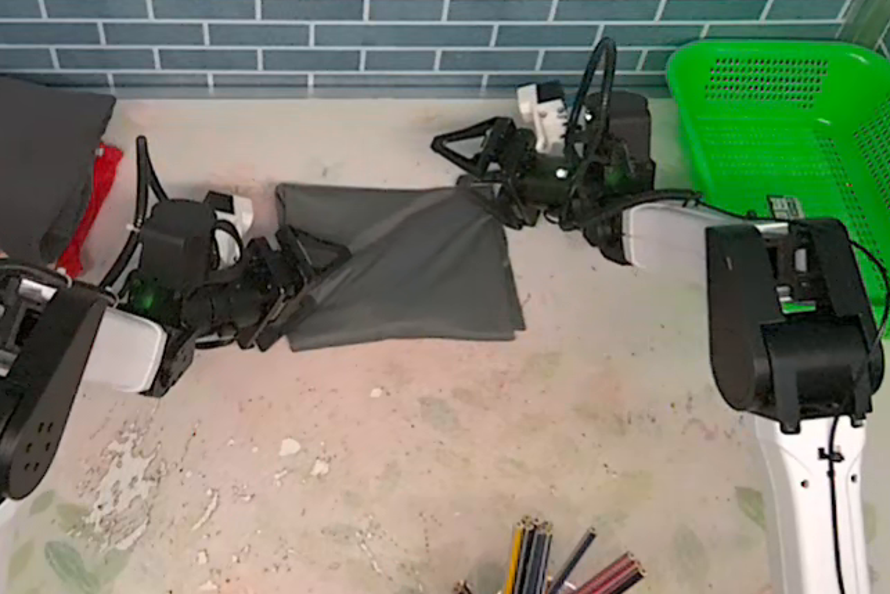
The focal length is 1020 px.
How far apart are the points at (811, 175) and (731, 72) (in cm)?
14.6
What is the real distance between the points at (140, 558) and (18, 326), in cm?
34.1
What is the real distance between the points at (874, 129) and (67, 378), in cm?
97.0
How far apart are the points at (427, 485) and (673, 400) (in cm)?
25.7
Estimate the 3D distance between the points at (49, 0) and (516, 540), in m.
0.783
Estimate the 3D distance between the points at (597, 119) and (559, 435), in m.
0.299
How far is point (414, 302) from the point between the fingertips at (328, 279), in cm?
9.2
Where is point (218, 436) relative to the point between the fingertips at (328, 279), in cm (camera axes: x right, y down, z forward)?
-10.5, 14.2, -6.2
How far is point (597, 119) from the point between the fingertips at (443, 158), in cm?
19.9
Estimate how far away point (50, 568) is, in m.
0.876
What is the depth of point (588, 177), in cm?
95.4
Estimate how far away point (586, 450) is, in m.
0.950
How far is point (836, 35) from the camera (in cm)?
121.7
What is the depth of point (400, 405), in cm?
97.9
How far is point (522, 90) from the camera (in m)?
1.090
